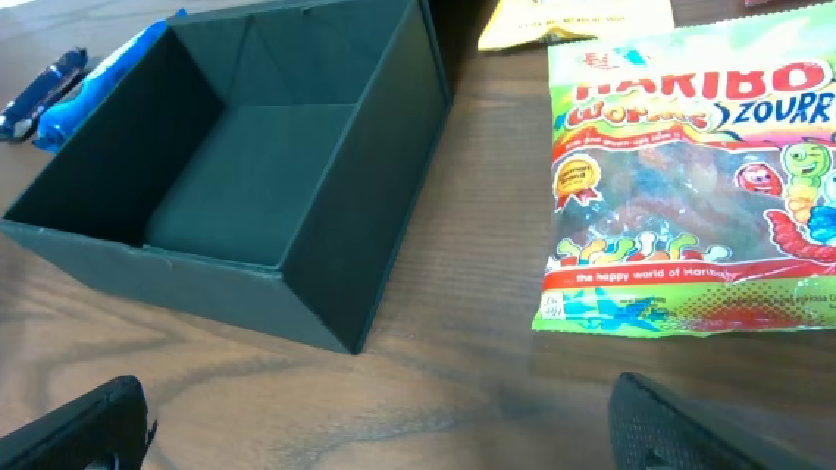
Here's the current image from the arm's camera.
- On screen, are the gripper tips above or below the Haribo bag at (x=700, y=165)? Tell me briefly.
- The gripper tips appear below the Haribo bag at (x=700, y=165) in the shot.
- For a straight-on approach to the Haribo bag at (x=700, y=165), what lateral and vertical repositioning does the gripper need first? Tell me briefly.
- Correction is 148 mm right and 13 mm up.
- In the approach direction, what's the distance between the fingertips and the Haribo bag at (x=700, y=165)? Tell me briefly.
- Something like 137 mm.
